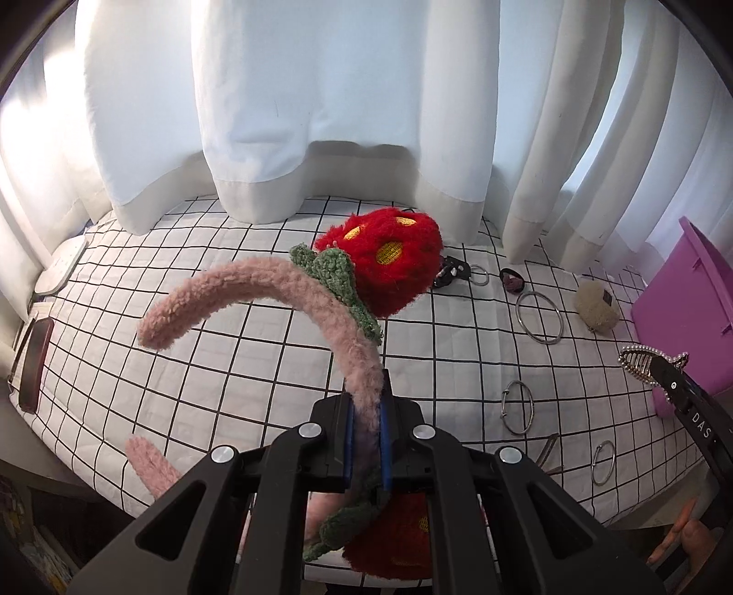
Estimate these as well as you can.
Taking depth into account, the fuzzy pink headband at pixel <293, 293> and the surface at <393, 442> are 7.0 centimetres apart.
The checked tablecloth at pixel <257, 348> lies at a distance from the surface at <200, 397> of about 7.4 centimetres.
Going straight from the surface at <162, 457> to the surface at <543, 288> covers 46.2 centimetres.
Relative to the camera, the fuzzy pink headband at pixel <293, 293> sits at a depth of 11.3 centimetres.
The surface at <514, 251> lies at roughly 32.0 centimetres from the camera.
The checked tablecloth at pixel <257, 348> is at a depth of 25.0 centimetres.
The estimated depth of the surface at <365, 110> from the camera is 29.0 centimetres.
